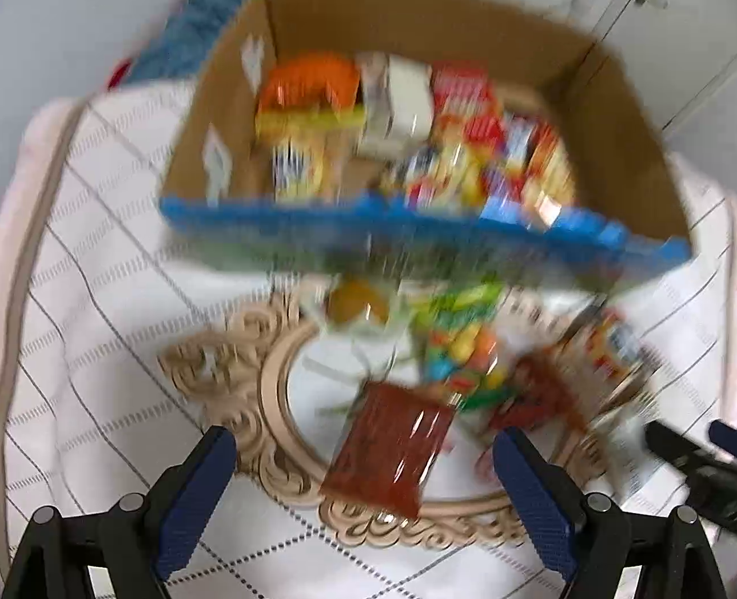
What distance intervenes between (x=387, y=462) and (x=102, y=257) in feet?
0.89

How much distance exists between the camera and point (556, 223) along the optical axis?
0.15 m

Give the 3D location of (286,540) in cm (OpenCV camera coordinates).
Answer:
(-4.9, 14.2, 17.1)

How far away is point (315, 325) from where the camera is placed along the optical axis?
0.25 m

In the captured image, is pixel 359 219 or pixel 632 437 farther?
pixel 632 437

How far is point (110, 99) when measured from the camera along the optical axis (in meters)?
0.25

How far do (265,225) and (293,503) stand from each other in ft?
0.53

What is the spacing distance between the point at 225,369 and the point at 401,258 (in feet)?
0.45

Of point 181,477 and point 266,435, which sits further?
point 266,435

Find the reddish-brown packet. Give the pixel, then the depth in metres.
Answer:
[389, 447], 0.214 metres

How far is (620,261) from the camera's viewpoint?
178 millimetres

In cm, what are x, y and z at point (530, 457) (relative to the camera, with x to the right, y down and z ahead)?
(4.6, 4.4, 8.6)

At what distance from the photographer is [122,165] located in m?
0.25

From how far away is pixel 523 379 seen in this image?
0.786ft

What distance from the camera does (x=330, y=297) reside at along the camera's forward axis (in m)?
0.25

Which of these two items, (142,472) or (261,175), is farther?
(261,175)

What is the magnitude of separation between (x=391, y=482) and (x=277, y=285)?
16.0cm

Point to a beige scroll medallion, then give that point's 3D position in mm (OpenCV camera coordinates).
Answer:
(269, 399), at (-65, 65, 220)

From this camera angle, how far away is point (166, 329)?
0.22 m
